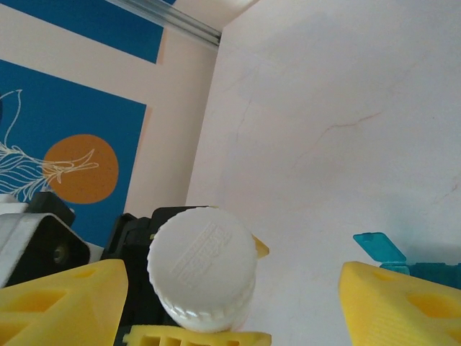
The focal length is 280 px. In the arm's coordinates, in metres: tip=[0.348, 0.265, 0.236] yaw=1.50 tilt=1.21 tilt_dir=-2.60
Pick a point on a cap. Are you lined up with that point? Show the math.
Cap: at (202, 256)
Where the gripper would land if it went straight down: (247, 274)
Error right in the image ≈ -0.012 m
Error up in the image ≈ 0.006 m
Image right, in the arm's axes = (cos(yaw), sin(yaw)) = (cos(1.50), sin(1.50)) = (0.071, 0.997)
Image up, in the arm's axes = (-sin(yaw), cos(yaw)) = (-0.997, 0.071)
Move = error right · image right + error up · image up = -0.012 · (0.071, 0.997) + 0.006 · (-0.997, 0.071) = (-0.007, -0.012) m
Target = tip + move = (0.348, 0.265) + (-0.007, -0.012) = (0.341, 0.253) m
Length of the move = √((-0.007)² + (-0.012)²) = 0.014 m
Lined up (within 0.02 m)? 0.014 < 0.02, so yes
